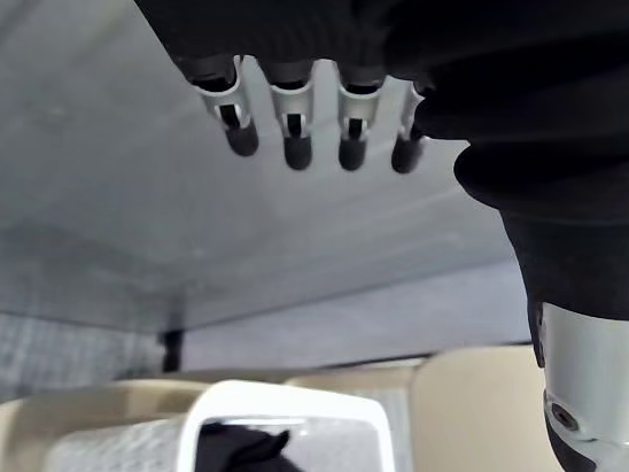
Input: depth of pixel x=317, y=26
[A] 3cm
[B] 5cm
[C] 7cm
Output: C
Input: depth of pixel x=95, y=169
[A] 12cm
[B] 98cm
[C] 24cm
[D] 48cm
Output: C
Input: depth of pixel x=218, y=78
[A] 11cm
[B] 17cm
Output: A
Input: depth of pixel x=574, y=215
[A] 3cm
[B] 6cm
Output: B
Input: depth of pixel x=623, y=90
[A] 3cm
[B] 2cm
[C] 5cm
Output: C
